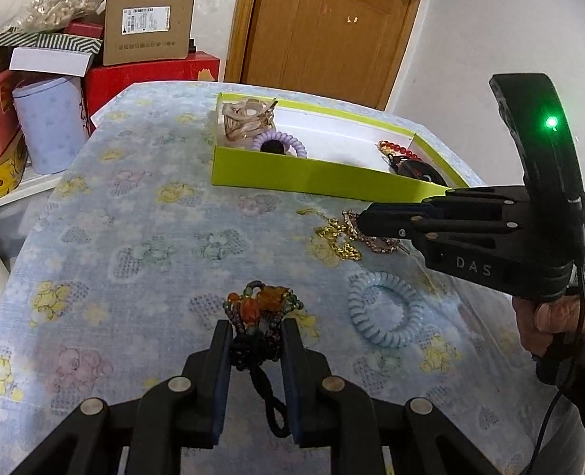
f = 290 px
measured depth of the cardboard carton seen at [149, 25] - 55cm
3D distance between the brown wooden door seen at [330, 16] and the spot at pixel [197, 434] - 127cm
closest between the brown wooden door seen at [330, 16] and the red box seen at [154, 73] - the red box
depth order the spot at pixel [425, 187] vs the spot at pixel [148, 320] - farther - the spot at pixel [425, 187]
the spot at pixel [446, 354] depth - 16cm
true distance the cardboard carton seen at [149, 25] to the red box seen at [154, 73] - 15cm
depth at the spot at pixel [456, 41] - 102cm
